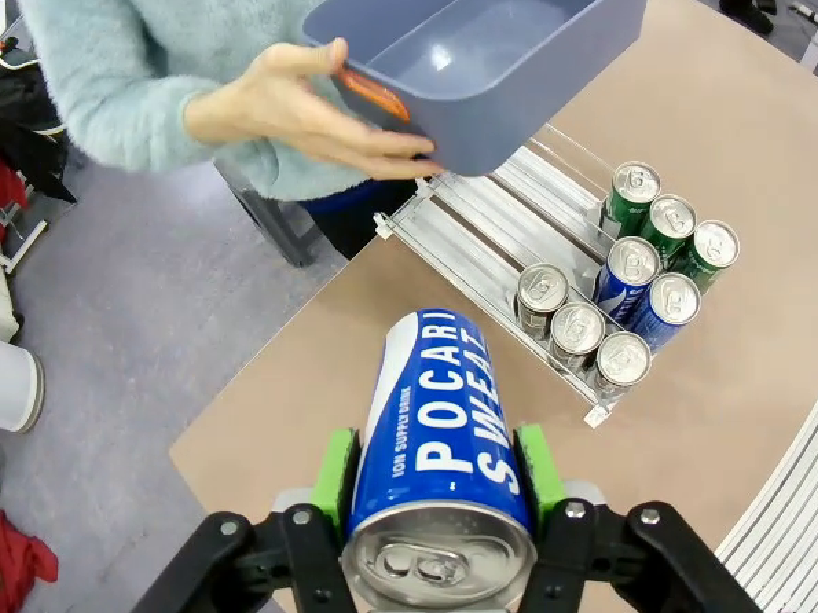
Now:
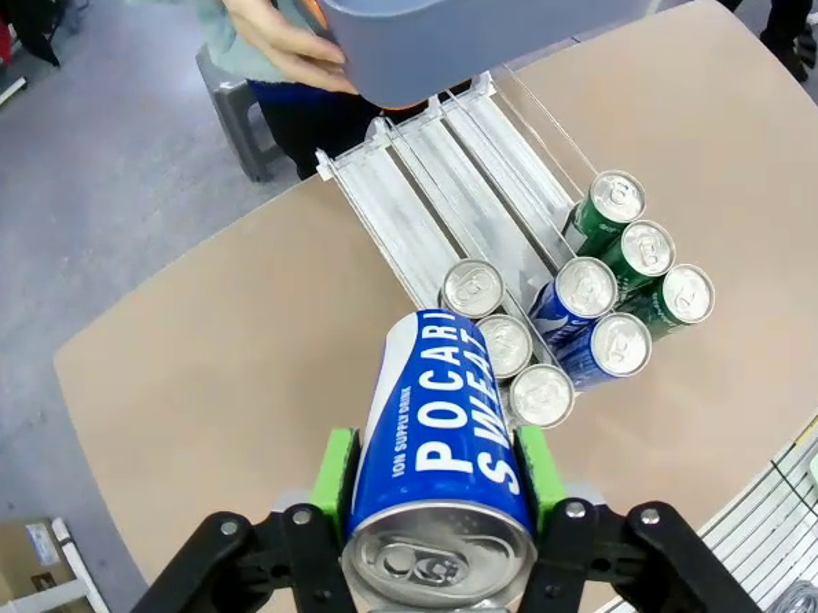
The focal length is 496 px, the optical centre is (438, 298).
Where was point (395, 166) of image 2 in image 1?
[442, 211]
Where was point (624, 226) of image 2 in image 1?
[649, 204]
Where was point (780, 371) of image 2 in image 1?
[817, 292]
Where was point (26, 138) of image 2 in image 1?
[62, 276]
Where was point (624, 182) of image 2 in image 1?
[638, 169]
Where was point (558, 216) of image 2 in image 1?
[592, 215]
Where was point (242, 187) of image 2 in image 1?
[288, 275]
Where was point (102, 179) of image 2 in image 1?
[149, 298]
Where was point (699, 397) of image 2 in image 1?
[754, 334]
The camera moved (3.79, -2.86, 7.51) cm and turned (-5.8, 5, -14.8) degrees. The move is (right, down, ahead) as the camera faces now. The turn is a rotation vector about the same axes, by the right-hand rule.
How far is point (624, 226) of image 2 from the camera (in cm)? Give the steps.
Same point in image 1: (649, 204)
Lens distortion: too large to triangulate
Depth ≈ 40.7 cm
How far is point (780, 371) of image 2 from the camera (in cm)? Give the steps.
Same point in image 1: (817, 292)
Lens distortion: too large to triangulate
Depth ≈ 50.8 cm
